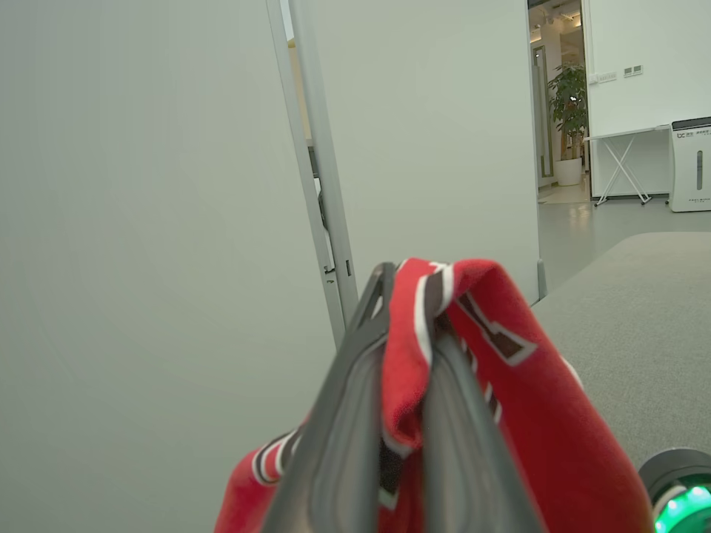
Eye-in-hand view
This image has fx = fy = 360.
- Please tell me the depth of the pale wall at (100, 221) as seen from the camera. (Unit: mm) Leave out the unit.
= 502
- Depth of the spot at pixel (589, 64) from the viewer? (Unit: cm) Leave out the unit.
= 325.7
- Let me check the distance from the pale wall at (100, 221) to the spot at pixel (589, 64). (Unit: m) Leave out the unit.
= 4.270
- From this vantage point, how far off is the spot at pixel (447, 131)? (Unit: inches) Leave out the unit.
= 37.6
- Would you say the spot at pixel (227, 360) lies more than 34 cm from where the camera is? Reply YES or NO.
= YES.
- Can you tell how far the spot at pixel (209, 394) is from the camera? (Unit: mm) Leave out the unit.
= 612
